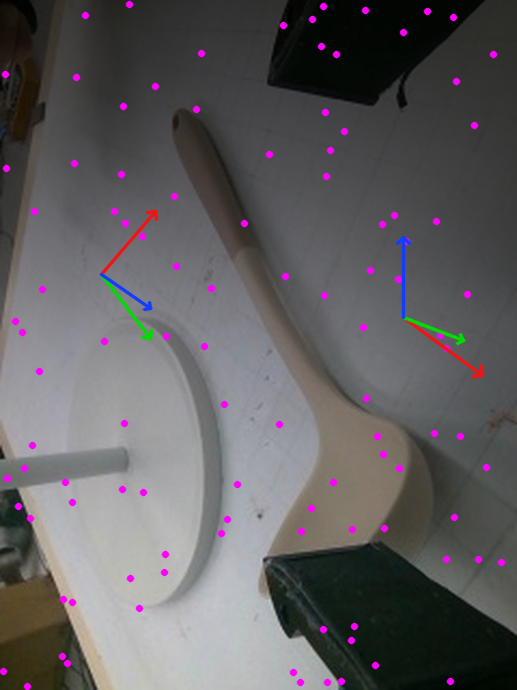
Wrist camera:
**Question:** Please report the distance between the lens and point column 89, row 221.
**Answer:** Roughly 0.450 meters.

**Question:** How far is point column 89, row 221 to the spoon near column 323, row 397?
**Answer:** Roughly 0.337 meters.

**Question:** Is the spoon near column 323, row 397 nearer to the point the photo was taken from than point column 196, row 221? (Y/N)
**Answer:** Y.

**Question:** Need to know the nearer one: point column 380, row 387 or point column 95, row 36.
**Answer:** Point column 380, row 387.

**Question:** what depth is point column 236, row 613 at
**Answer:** Roughly 0.259 meters.

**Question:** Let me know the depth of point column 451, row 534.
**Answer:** Roughly 0.168 meters.

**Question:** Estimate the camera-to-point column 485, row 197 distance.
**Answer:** Roughly 0.169 meters.

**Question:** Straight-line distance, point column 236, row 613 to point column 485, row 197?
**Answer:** Roughly 0.245 meters.

